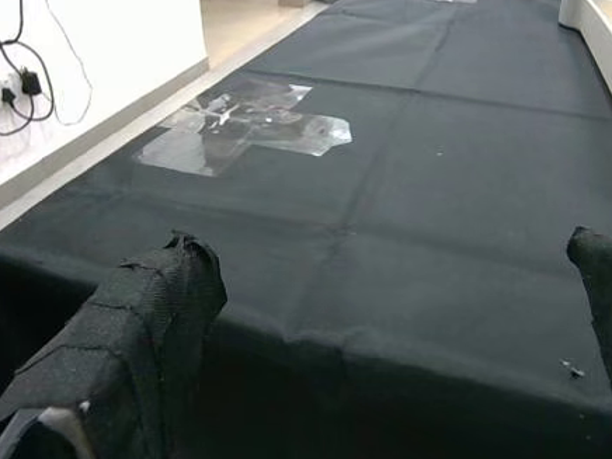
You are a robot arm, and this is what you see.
Query: in the picture how much farther away the point at (416, 56) is than the point at (564, 188)
I need it in inches. Answer in a sentence.
Result: The range offset of the point at (416, 56) beyond the point at (564, 188) is 7.5 in.
Query: Now find how far the point at (517, 164) is from the point at (240, 270). I need it in inches. Answer in a sentence.
Result: The estimated distance from the point at (517, 164) to the point at (240, 270) is 7.1 in.
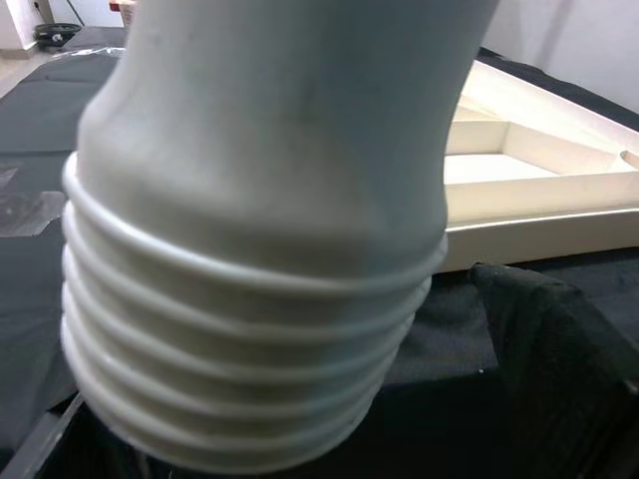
Query: in the picture how much farther away the point at (42, 220) is than the point at (306, 431)
I need it in inches. Answer in a sentence.
Result: The range offset of the point at (42, 220) beyond the point at (306, 431) is 8.4 in.
Query: Now find how far the point at (431, 324) is from the point at (421, 176). I need it in inches. Answer in a sentence.
Result: The estimated distance from the point at (431, 324) to the point at (421, 176) is 6.5 in.
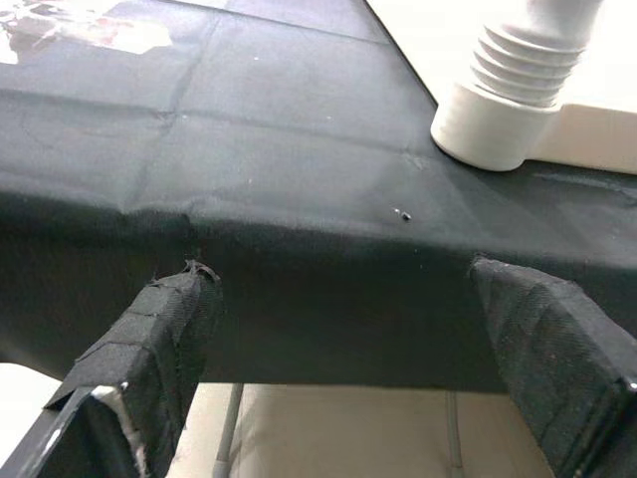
Query: in the picture how much farther away the point at (583, 149) is than the point at (182, 136)
I need it in inches. Answer in a sentence.
Result: The range offset of the point at (583, 149) beyond the point at (182, 136) is 1.6 in.
Query: Now find how far the point at (583, 149) is from the point at (67, 140). I need it in inches. Answer in a sentence.
Result: The estimated distance from the point at (583, 149) to the point at (67, 140) is 10.1 in.
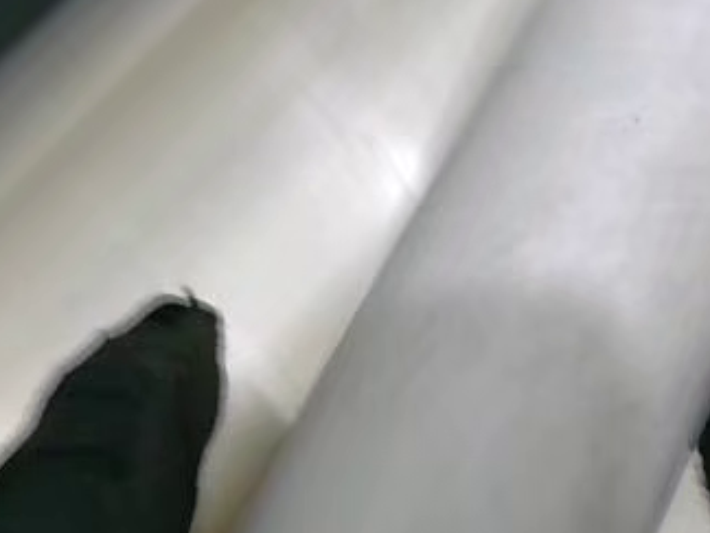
Query: Now find how far the point at (117, 106) is from the point at (441, 1). I need it in inches. Answer in a sentence.
Result: The estimated distance from the point at (117, 106) to the point at (441, 1) is 2.2 in.
